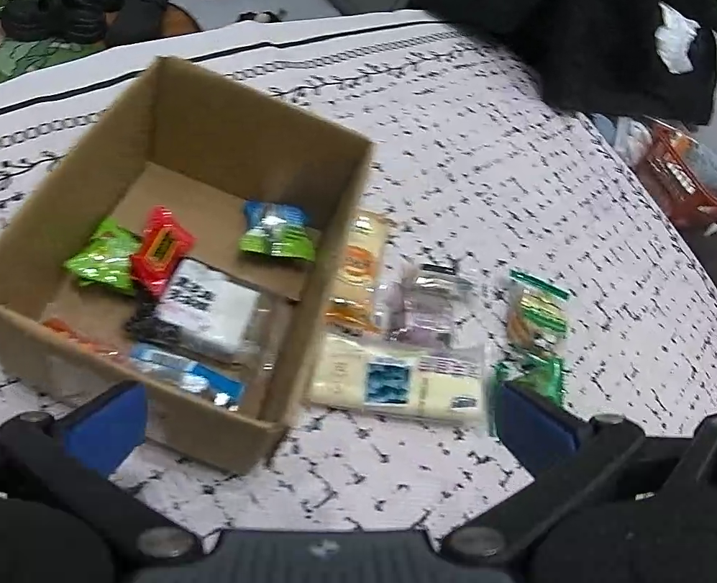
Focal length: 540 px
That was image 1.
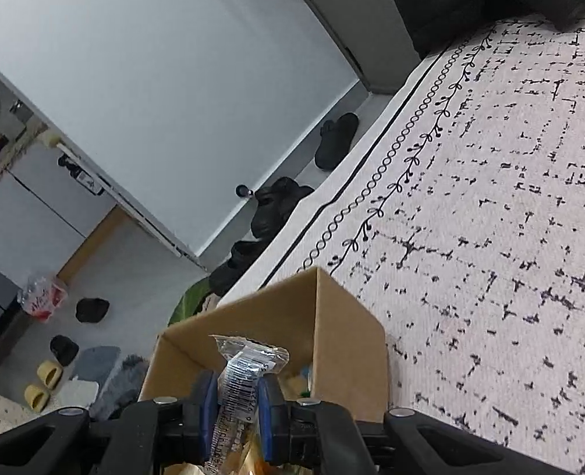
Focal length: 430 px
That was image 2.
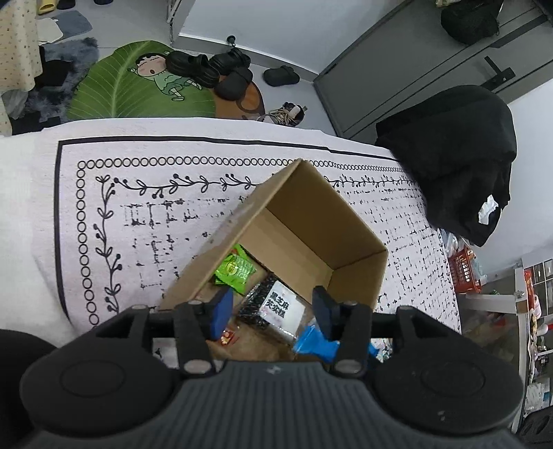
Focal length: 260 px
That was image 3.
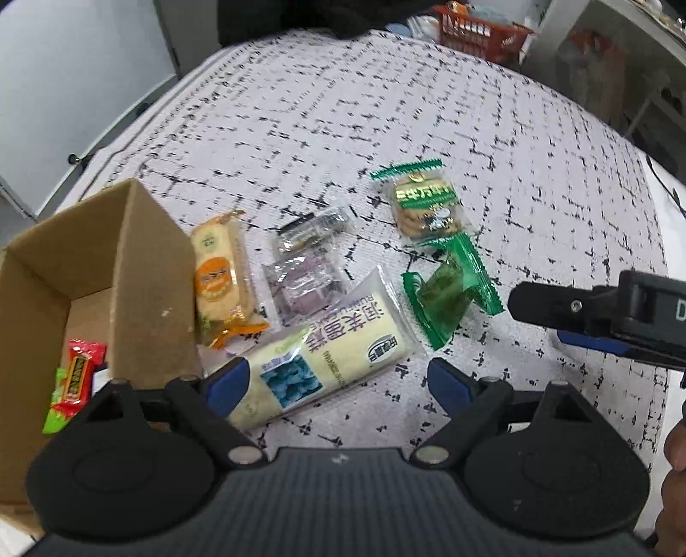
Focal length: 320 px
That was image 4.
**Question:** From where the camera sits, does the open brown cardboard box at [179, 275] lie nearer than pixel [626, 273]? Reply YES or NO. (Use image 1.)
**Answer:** YES

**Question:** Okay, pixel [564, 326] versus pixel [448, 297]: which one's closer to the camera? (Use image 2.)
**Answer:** pixel [564, 326]

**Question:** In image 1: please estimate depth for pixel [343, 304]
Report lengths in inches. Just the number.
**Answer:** 14

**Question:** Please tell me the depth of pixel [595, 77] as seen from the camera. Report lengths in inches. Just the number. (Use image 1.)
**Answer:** 24

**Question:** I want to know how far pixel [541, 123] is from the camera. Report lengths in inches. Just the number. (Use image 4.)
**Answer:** 11

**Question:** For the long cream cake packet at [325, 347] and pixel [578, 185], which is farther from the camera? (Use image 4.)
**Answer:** pixel [578, 185]

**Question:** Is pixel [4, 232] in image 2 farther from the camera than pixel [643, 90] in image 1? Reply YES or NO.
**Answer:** YES

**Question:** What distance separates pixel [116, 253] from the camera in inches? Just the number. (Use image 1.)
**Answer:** 11

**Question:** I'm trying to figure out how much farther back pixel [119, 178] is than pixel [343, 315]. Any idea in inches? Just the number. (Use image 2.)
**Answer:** 38

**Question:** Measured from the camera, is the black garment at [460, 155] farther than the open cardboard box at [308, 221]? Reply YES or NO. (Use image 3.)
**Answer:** YES

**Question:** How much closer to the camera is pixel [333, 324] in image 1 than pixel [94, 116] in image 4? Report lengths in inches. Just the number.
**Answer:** 19

